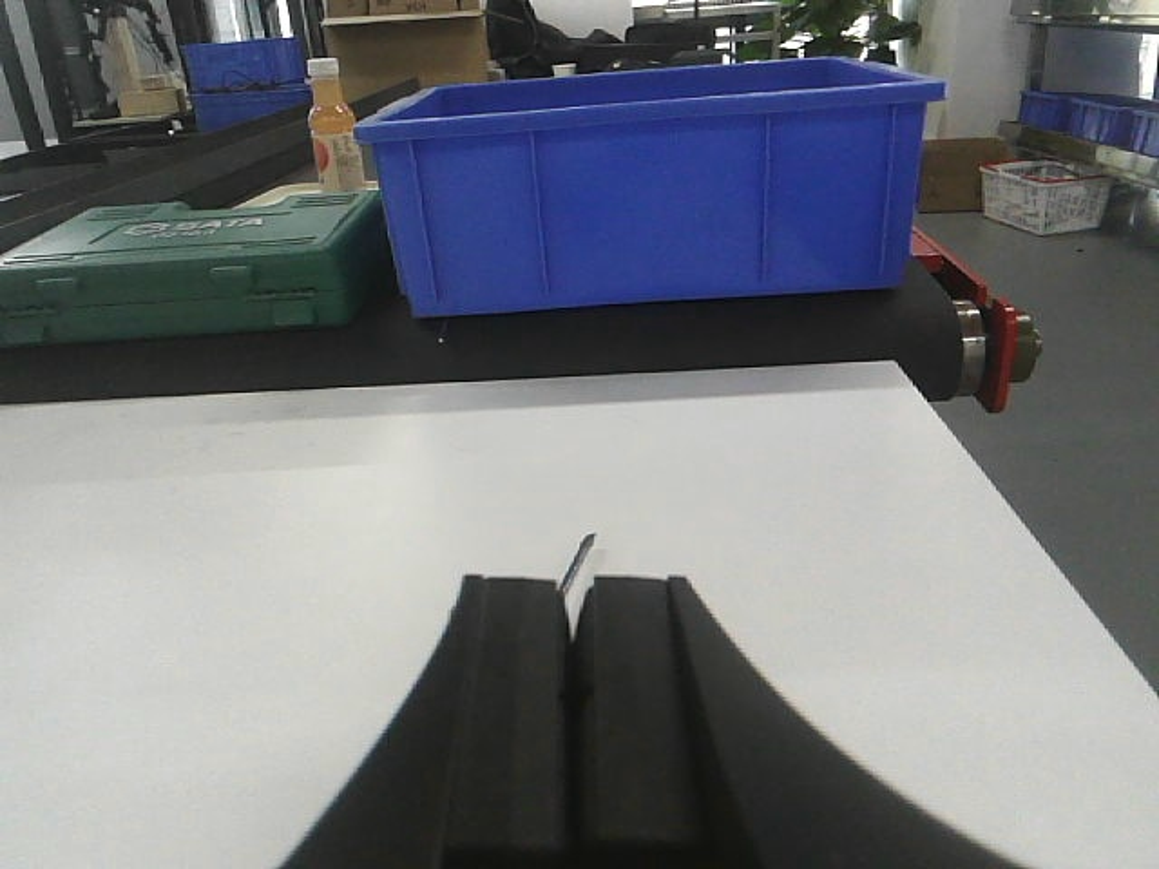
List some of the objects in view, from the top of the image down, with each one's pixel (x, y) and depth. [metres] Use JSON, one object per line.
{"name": "orange bottle", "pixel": [337, 154], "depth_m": 1.223}
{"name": "blue plastic bin", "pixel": [783, 176], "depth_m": 0.743}
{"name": "green plastic case", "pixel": [167, 268], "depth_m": 0.791}
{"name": "black conveyor belt", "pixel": [913, 324], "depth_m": 0.756}

